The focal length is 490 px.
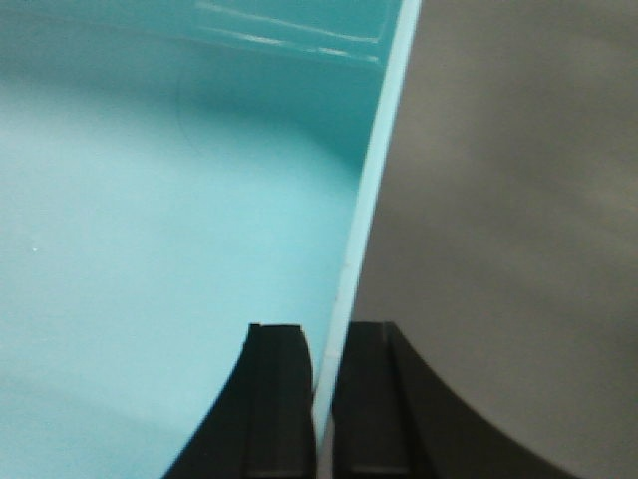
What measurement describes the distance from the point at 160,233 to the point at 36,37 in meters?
0.110

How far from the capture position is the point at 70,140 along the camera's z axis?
0.217 meters

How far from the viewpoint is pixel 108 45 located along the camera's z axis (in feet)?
0.728

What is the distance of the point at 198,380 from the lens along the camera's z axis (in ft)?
0.669

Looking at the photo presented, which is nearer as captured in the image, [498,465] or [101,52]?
[498,465]

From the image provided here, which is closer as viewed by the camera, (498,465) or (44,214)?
(498,465)

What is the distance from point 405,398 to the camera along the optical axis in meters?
0.083

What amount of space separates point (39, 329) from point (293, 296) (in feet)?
0.356

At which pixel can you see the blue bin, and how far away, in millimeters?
(150, 249), 208 millimeters

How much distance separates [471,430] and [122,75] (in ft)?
0.672

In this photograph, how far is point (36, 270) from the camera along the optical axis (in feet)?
0.697

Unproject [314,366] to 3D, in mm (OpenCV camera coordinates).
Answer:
(-1, 29, 100)

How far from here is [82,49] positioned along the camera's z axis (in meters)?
0.223

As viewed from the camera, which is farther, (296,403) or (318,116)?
(318,116)

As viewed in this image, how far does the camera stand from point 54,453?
0.202 meters

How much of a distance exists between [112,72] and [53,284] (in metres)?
0.096

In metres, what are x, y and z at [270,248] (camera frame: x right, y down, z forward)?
(-0.020, 0.011, 0.205)

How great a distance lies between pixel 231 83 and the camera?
212mm
